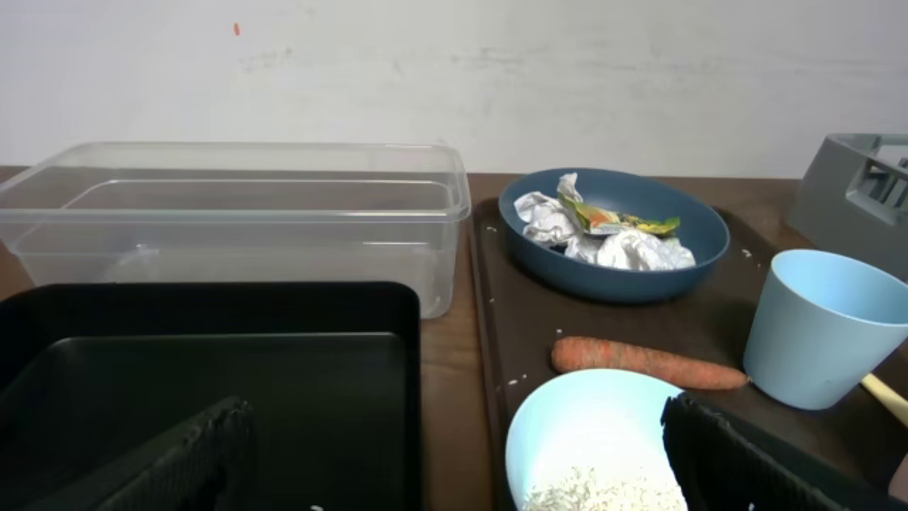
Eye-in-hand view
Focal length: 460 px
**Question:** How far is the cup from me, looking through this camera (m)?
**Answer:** 0.253

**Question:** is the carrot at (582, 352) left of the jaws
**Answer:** No

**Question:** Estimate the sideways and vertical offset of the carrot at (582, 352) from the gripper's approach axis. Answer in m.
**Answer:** right 0.083, down 0.120

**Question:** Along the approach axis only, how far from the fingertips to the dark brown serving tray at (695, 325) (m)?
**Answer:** 0.232

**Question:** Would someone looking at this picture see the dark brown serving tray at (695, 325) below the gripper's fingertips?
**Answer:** No

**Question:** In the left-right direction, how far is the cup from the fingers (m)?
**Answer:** right 0.208

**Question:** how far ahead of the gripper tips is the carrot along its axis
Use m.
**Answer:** 0.176

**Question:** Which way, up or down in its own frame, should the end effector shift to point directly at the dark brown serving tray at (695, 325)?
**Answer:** down

